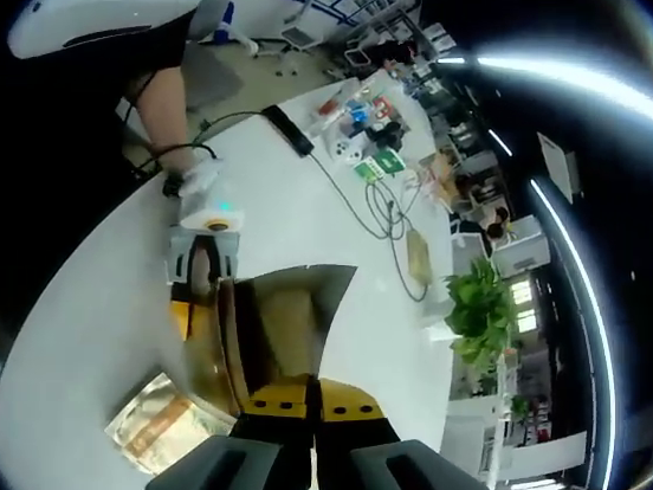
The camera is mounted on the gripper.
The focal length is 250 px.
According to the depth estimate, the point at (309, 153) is two feet from the camera.
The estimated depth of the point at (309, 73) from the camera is nine feet.
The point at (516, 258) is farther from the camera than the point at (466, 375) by four feet.
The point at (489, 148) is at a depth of fifteen feet.
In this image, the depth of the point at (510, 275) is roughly fifteen feet.
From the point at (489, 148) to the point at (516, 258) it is eight feet.
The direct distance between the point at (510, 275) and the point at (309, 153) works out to nineteen feet.
